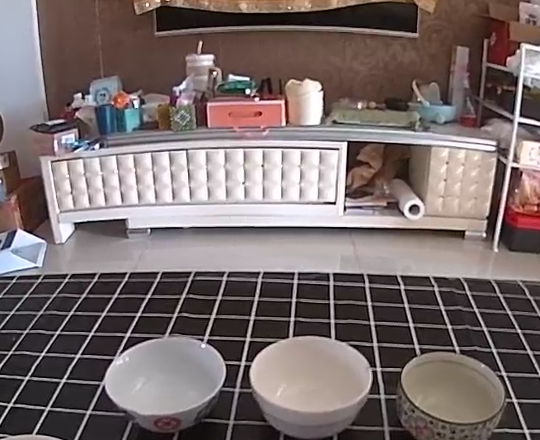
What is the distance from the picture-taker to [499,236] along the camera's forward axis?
6.232 feet

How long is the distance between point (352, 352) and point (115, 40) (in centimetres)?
196.2

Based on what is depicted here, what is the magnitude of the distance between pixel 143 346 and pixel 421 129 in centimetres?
157.5

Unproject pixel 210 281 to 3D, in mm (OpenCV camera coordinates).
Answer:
(-87, 88, 734)

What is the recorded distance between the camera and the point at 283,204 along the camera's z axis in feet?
6.267

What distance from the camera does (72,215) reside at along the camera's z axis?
1.935m

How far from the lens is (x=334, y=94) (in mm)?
2100

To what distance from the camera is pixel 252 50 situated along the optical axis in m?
2.039

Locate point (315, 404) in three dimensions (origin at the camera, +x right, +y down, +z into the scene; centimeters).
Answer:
(4.5, 18.1, 47.4)

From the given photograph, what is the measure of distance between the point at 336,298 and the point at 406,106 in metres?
1.433

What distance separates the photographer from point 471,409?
0.430 meters

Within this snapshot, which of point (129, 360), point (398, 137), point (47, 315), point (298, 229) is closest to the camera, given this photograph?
point (129, 360)

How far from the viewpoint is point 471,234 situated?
1951 mm

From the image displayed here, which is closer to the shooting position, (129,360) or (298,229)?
(129,360)

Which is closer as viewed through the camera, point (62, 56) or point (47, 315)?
point (47, 315)

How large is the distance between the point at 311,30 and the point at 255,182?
687mm

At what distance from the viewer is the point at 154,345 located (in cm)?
49.7

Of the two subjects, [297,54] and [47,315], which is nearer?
[47,315]

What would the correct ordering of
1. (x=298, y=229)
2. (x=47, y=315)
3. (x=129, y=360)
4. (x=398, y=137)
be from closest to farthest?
(x=129, y=360)
(x=47, y=315)
(x=398, y=137)
(x=298, y=229)

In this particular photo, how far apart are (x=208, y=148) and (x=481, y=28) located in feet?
4.138

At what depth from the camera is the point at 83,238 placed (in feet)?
6.537

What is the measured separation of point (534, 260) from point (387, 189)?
65.9cm

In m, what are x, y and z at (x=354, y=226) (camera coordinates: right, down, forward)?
(0.323, 0.020, 1.933)
